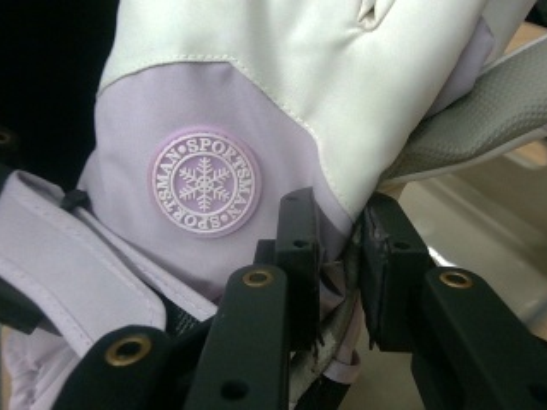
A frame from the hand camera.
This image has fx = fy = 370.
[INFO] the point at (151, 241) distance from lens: 11.4 centimetres.
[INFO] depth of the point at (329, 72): 9.8 centimetres.
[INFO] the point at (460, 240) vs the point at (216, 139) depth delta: 15.3 centimetres.
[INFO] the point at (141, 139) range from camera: 10.6 centimetres.
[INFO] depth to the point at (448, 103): 10.1 centimetres.
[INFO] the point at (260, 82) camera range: 10.3 centimetres.
